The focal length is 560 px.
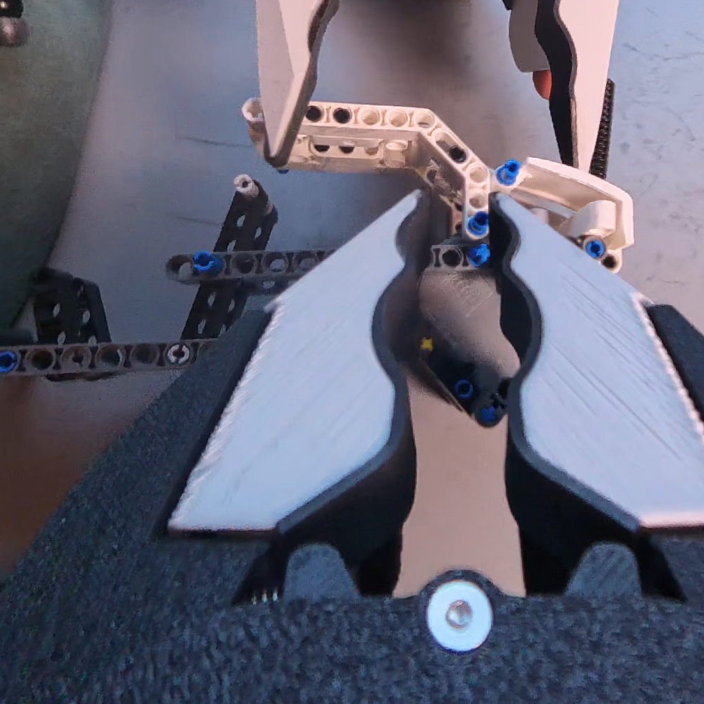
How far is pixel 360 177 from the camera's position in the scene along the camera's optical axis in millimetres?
230

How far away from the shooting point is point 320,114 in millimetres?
155

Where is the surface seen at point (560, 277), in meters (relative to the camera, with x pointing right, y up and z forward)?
(0.038, 0.014, 0.097)

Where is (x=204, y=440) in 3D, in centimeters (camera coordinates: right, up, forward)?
(-1.8, -1.0, 8.1)

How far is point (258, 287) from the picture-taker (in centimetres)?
15.7

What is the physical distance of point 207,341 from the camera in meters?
0.151

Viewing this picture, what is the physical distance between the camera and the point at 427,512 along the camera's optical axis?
0.650 ft

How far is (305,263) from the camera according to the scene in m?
0.160

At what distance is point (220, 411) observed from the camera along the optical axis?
84 mm

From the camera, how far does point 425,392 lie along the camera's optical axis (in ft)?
0.681

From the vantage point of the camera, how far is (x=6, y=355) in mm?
162

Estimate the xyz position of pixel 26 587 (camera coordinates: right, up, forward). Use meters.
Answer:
(-0.031, -0.022, 0.070)
